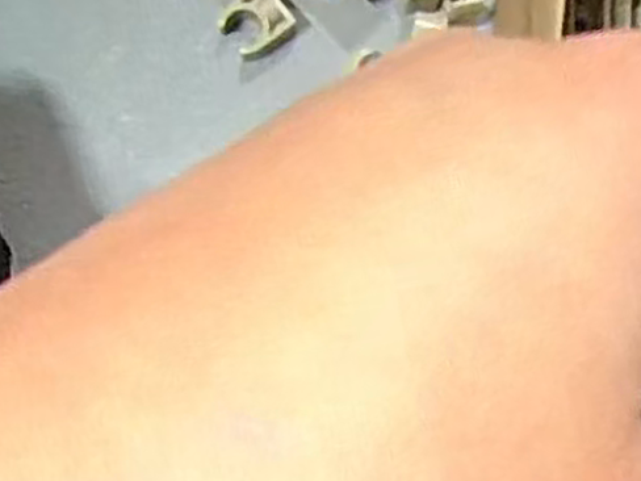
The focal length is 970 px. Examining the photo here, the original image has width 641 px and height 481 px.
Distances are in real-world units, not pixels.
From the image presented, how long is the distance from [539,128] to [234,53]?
1.317 ft

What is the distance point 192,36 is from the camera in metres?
0.473

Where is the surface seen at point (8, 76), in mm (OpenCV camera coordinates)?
(-149, -78, 472)

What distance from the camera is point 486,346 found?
7.1 centimetres

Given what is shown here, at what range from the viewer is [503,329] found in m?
0.072

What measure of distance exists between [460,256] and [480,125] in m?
0.015

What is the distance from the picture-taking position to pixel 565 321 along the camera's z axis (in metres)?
0.075

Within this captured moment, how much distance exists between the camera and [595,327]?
0.077 m

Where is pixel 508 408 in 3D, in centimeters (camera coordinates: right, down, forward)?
(1.4, 1.2, 7.0)

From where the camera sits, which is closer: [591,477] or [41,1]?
[591,477]

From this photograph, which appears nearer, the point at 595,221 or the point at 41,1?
the point at 595,221

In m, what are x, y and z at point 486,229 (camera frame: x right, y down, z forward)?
(0.013, -0.001, 0.076)

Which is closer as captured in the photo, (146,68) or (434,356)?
(434,356)

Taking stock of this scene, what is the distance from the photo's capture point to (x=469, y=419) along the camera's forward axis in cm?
6.9

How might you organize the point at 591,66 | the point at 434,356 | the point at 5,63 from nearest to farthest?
1. the point at 434,356
2. the point at 591,66
3. the point at 5,63

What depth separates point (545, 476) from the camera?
71 mm

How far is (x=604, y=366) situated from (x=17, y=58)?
1.446ft

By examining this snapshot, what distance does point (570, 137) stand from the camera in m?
0.084

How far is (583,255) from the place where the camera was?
0.078 m

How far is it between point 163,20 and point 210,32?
0.024m

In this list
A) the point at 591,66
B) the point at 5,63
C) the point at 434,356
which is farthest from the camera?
the point at 5,63

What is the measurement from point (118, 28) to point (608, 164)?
42.3cm
